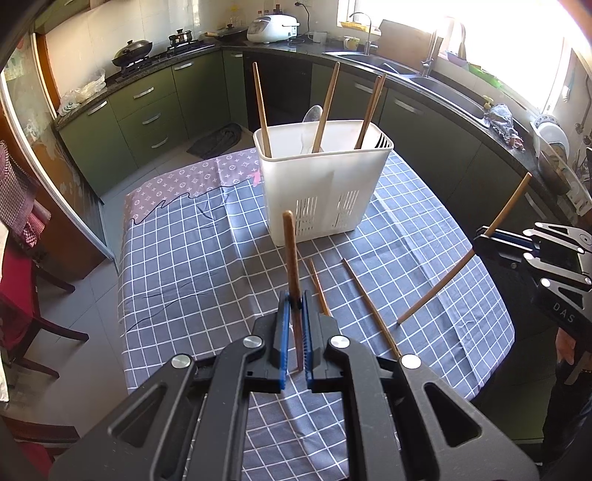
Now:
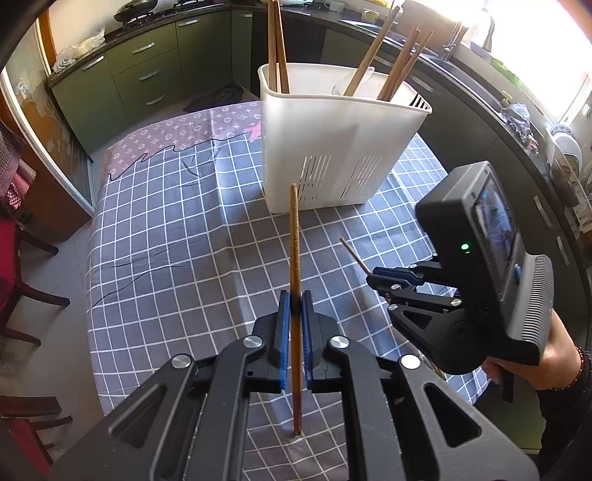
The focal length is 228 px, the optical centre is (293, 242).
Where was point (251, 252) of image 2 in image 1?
[262, 279]
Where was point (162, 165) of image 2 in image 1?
[180, 210]
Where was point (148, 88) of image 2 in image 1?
[152, 132]
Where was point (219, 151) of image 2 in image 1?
[228, 197]
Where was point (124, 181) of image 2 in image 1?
[147, 224]
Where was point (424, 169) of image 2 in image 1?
[408, 191]
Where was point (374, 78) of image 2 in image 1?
[347, 125]
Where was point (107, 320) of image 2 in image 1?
[141, 341]
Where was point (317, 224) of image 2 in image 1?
[314, 252]
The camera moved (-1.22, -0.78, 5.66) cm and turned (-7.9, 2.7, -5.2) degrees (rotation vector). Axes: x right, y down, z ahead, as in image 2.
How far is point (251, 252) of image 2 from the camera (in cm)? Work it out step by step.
Same point in image 1: (262, 279)
Lens distortion: small
With the camera's turn undone = (262, 279) rotated by (7.9, -2.7, 5.2) degrees = (250, 244)
Parallax in y = 244 − 252 = -8 px, too small to triangulate
Depth ≈ 24.4 cm
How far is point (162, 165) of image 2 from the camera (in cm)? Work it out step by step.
Same point in image 1: (180, 210)
Lens distortion: too large to triangulate
Depth ≈ 28.3 cm
